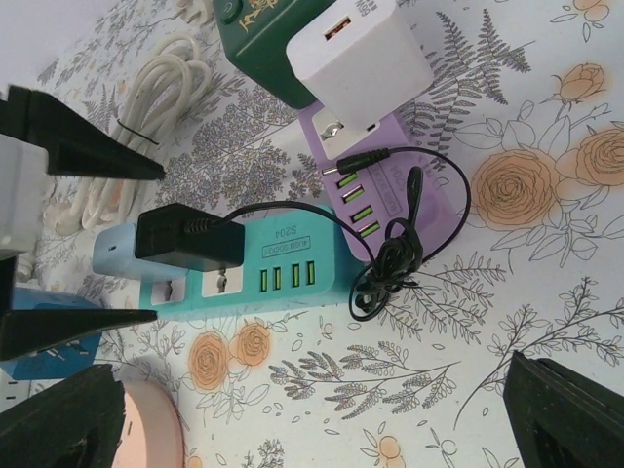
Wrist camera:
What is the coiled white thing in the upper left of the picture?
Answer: It is a bundled white cable.
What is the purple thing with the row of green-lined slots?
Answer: a power strip
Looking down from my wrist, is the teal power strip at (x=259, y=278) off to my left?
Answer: Yes.
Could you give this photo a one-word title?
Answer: Electronics
